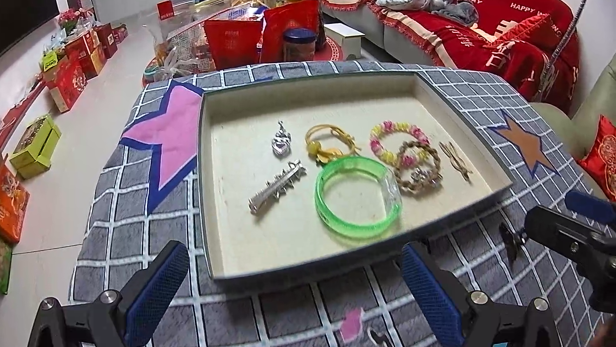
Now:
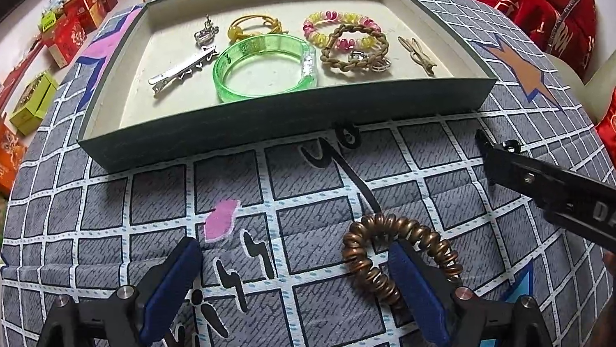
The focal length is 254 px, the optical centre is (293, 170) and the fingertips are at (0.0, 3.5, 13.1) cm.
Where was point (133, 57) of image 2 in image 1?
[207, 163]
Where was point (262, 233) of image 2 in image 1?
[382, 327]
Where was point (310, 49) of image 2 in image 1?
[386, 171]
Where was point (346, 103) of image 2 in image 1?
[424, 230]
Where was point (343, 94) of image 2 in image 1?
[425, 227]
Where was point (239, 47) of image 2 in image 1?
[329, 169]
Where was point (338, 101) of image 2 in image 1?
[420, 231]
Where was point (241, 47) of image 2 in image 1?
[331, 169]
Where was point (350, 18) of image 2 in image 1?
[402, 127]
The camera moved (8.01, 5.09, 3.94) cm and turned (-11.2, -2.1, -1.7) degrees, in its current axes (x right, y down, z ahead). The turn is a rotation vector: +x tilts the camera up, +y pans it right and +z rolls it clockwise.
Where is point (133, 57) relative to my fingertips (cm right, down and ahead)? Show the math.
Same point in image 1: (207, 163)
Lens distortion: too large to triangulate
Estimated depth ~ 18.7 cm
Right of the camera ~ -15.1 cm
Down from the camera ~ -10.6 cm
From the fingertips = (right, down, depth) - fingertips = (-15.1, -10.6, 18.7) - (0.0, 3.5, 13.1) = (-15.1, -14.1, 5.6) cm
Between the fingers? no
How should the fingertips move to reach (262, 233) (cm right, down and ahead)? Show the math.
Same point in image 1: (382, 327)
Lens distortion: too large to triangulate
Estimated depth ~ 12.1 cm
Right of the camera = (x - centre x) * depth / focal length = (262 - 293) * 12.1 / 254 = -1.5 cm
Down from the camera = (y - centre y) * depth / focal length = (233 - 170) * 12.1 / 254 = 3.0 cm
From the fingertips = (right, down, depth) - fingertips = (-1.5, 3.0, 12.1) - (0.0, 3.5, 13.1) = (-1.5, -0.5, -1.0) cm
Between the fingers? yes
